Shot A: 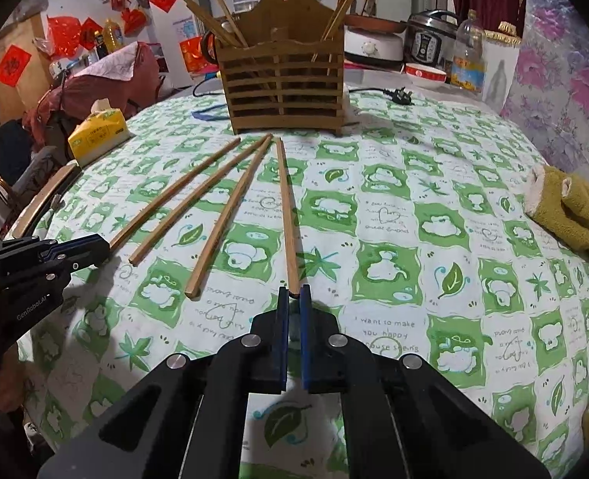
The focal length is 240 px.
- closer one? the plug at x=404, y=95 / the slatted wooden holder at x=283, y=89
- The plug at x=404, y=95 and the slatted wooden holder at x=283, y=89 differ in depth, and the closer of them is the slatted wooden holder.
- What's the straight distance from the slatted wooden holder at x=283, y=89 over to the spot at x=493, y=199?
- Between the slatted wooden holder at x=283, y=89 and the spot at x=493, y=199, the distance is 255 millimetres.
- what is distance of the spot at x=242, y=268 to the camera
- The distance from the camera to the spot at x=242, y=268 is 148 millimetres.
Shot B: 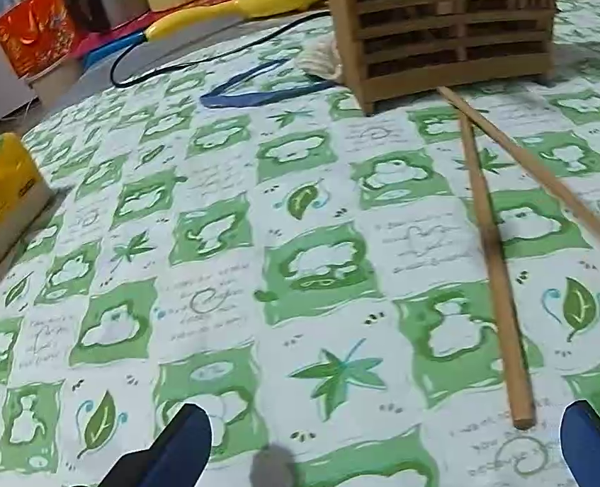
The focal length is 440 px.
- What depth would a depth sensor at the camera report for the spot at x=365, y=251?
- The estimated depth of the spot at x=365, y=251 from the camera is 178 millimetres.
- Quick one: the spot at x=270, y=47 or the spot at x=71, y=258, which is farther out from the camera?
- Of the spot at x=71, y=258 and the spot at x=270, y=47, the camera is farther from the spot at x=270, y=47.
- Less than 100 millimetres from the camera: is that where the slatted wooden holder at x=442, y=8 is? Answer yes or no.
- No.
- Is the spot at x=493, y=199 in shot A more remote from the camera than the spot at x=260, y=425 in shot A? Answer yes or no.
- Yes.
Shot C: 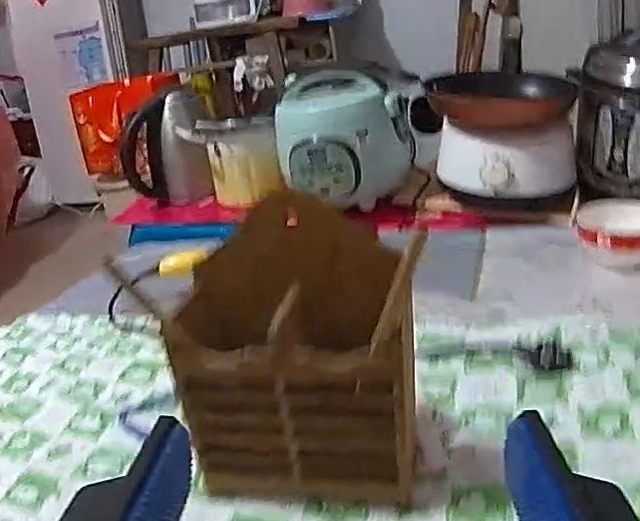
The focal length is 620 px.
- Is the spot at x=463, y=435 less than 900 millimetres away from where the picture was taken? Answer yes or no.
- Yes.
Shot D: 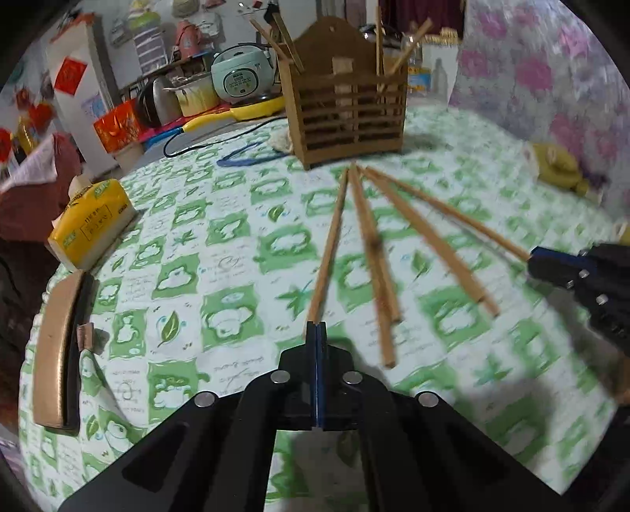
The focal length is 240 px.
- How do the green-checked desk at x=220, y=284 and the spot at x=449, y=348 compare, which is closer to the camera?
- Between the green-checked desk at x=220, y=284 and the spot at x=449, y=348, the one closer to the camera is the spot at x=449, y=348.
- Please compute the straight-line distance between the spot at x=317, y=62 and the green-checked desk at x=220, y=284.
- The spot at x=317, y=62 and the green-checked desk at x=220, y=284 sit about 278 millimetres from each other.
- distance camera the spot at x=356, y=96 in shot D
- From the lens, the spot at x=356, y=96 in shot D is about 220 millimetres away.
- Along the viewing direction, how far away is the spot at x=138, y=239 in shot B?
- The spot at x=138, y=239 in shot B has a depth from the camera of 224 millimetres.
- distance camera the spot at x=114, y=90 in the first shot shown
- The distance between the lens and the spot at x=114, y=90 in the first shot shown is 1026 millimetres.
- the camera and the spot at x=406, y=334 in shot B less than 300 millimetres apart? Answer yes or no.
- Yes.
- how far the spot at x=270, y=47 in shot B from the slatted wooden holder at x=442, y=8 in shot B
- The direct distance between the spot at x=270, y=47 in shot B and the slatted wooden holder at x=442, y=8 in shot B works out to 220 millimetres.
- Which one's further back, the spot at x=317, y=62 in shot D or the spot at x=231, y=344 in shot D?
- Of the spot at x=317, y=62 in shot D and the spot at x=231, y=344 in shot D, the one sitting further away is the spot at x=317, y=62 in shot D.
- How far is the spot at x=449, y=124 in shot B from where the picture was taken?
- The camera is separated from the spot at x=449, y=124 in shot B by 237 millimetres.
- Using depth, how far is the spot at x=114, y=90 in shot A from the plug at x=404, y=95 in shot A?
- The spot at x=114, y=90 in shot A and the plug at x=404, y=95 in shot A sit about 1741 millimetres from each other.
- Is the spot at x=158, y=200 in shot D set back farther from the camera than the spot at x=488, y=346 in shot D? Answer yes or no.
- Yes.
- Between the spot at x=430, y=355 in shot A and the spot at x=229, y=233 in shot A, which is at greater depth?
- Of the spot at x=430, y=355 in shot A and the spot at x=229, y=233 in shot A, the camera is farther from the spot at x=229, y=233 in shot A.
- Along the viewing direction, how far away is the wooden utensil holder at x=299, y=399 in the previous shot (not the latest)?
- The distance between the lens and the wooden utensil holder at x=299, y=399 in the previous shot (not the latest) is 353 millimetres.
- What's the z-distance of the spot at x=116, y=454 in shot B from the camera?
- The estimated depth of the spot at x=116, y=454 in shot B from the camera is 136 millimetres.
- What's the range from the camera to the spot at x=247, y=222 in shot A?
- The spot at x=247, y=222 in shot A appears at a camera distance of 175 millimetres.
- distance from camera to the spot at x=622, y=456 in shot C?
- From where the picture was taken, the spot at x=622, y=456 in shot C is about 372 millimetres away.
